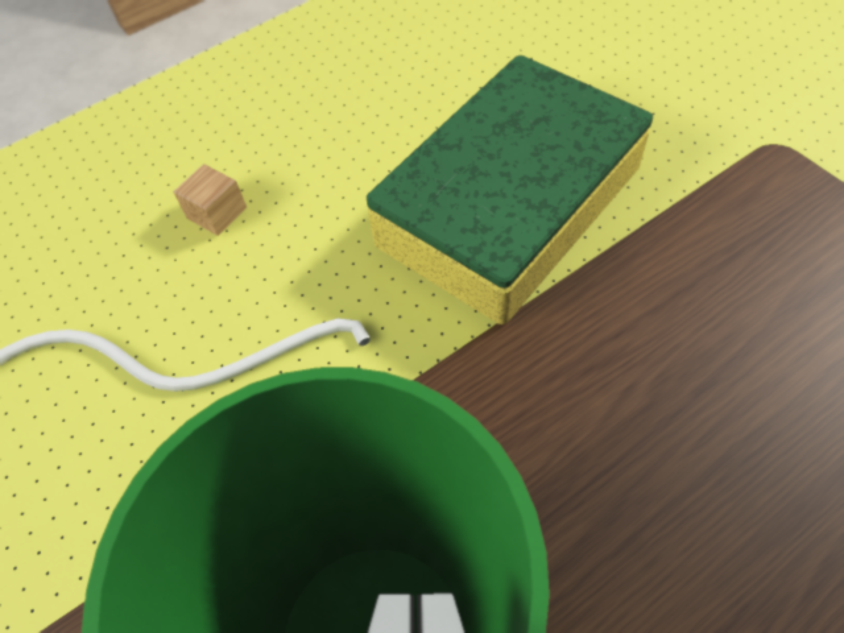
Relative to the gripper's fingertips, the cube @ column 210, row 199 is positioned 8.5 centimeters left, 7.9 centimeters up and 17.9 centimeters forward.
Relative to the gripper's fingertips, the sponge @ column 508, row 185 is positioned 3.6 centimeters right, 8.5 centimeters up and 15.3 centimeters forward.
Relative to the gripper's fingertips, pixel column 753, row 271 is positioned 13.4 centimeters right, 5.2 centimeters up and 15.6 centimeters forward.
Relative to the gripper's fingertips, pixel column 452, row 412 is positioned 0.8 centimeters right, 3.4 centimeters up and 2.2 centimeters forward.
Relative to the gripper's fingertips, pixel column 127, row 394 is positioned 10.9 centimeters left, 0.6 centimeters up and 14.2 centimeters forward.
For the fingers to line up with the cup, the hand should shift 2.7 centimeters left.
